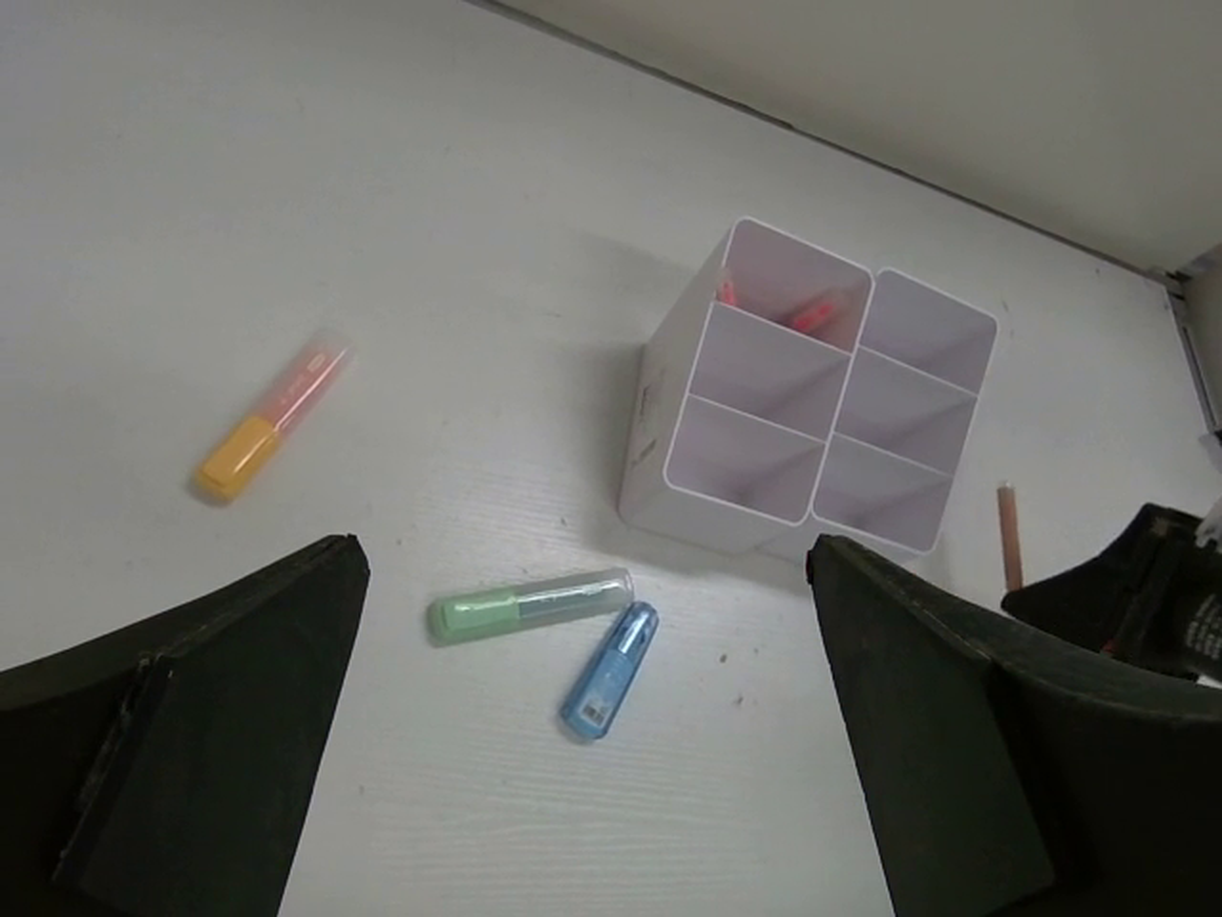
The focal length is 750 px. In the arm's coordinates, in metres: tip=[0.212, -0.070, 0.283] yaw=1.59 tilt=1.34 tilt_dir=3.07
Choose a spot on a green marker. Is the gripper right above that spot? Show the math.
Green marker: pixel (506, 610)
Spot straight below the gripper: (417, 711)
Error right in the image ≈ 0.040 m
Error up in the image ≈ 0.053 m
Image right, in the arm's axes = (cos(yaw), sin(yaw)) = (cos(1.59), sin(1.59)) = (-0.019, 1.000)
Image up, in the arm's axes = (-sin(yaw), cos(yaw)) = (-1.000, -0.019)
Move = error right × image right + error up × image up = 0.040 × (-0.019, 1.000) + 0.053 × (-1.000, -0.019) = (-0.054, 0.039) m
Goal = tip + move = (0.212, -0.070) + (-0.054, 0.039) = (0.158, -0.031) m
Distance to move = √((-0.054)² + 0.039²) = 0.067 m
Lined up (within 0.02 m)? 0.067 ≥ 0.02, so no
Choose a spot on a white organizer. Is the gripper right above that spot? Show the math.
White organizer: pixel (778, 438)
Spot straight below the gripper: (417, 711)
Error right in the image ≈ 0.181 m
Error up in the image ≈ 0.152 m
Image right, in the arm's axes = (cos(yaw), sin(yaw)) = (cos(1.59), sin(1.59)) = (-0.019, 1.000)
Image up, in the arm's axes = (-sin(yaw), cos(yaw)) = (-1.000, -0.019)
Move = error right × image right + error up × image up = 0.181 × (-0.019, 1.000) + 0.152 × (-1.000, -0.019) = (-0.155, 0.178) m
Goal = tip + move = (0.212, -0.070) + (-0.155, 0.178) = (0.057, 0.108) m
Distance to move = √((-0.155)² + 0.178²) = 0.236 m
Lined up (within 0.02 m)? 0.236 ≥ 0.02, so no
